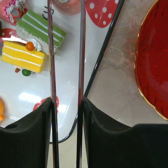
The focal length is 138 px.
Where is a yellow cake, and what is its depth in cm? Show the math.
Position in the image: (24, 56)
Edges: (2, 49), (44, 64)
Size in the image = sqrt((44 - 2)**2 + (64 - 49)**2) = 45 px
True size ~ 6.8 cm
Distance from the camera = focal length * true size / size in the image = 138 * 6.8 / 45 = 20.9 cm
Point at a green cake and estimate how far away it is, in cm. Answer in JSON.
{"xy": [41, 31], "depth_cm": 18.9}
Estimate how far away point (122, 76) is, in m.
0.238
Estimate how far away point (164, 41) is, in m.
0.215
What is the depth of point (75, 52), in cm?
22.8
